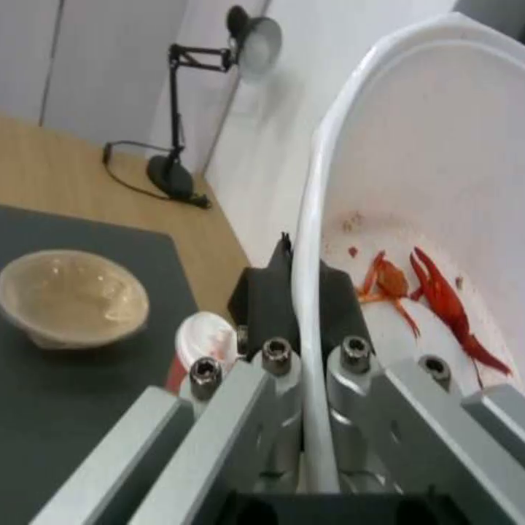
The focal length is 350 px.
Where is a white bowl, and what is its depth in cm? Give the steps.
Location: (75, 300)
Edges: (71, 250), (73, 348)
Apparent size = sqrt((73 - 71)**2 + (348 - 250)**2) = 98 px
Actual size ~ 15.0 cm
Distance from the camera = focal length * actual size / apparent size = 350 * 15.0 / 98 = 53.6 cm
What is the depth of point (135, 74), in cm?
133.7
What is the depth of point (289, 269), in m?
0.12
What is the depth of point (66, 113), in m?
1.26
